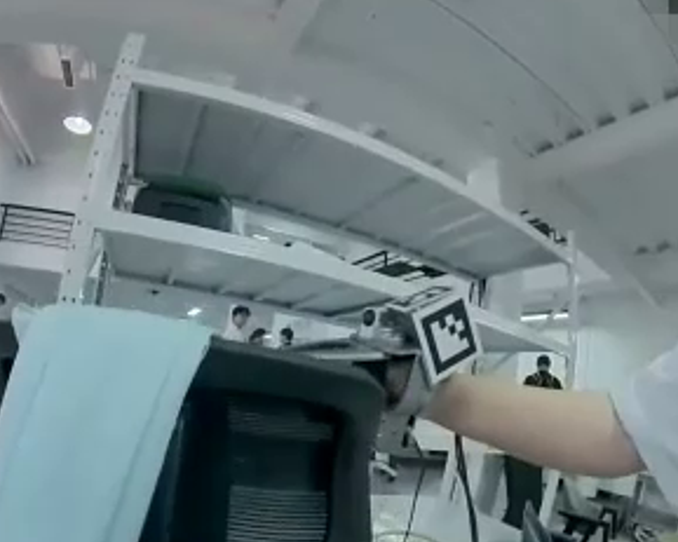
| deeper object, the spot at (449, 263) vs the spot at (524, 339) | The spot at (449, 263) |
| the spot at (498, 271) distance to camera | 2.04 m |
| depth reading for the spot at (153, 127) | 1.05 m |
